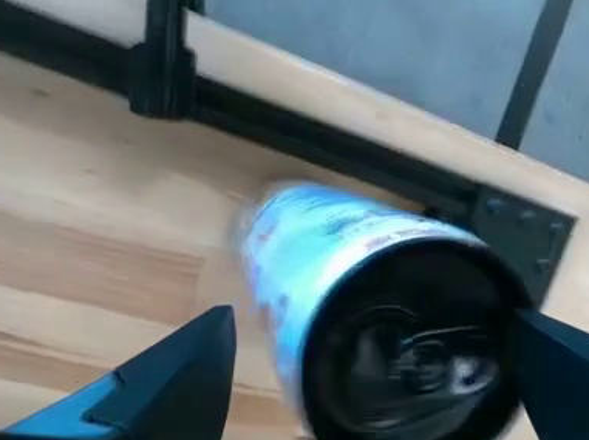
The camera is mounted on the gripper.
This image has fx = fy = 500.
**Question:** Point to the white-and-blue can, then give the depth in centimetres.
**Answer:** (390, 326), 11.2cm

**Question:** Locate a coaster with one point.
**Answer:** This image doesn't seem to have a coaster in it.

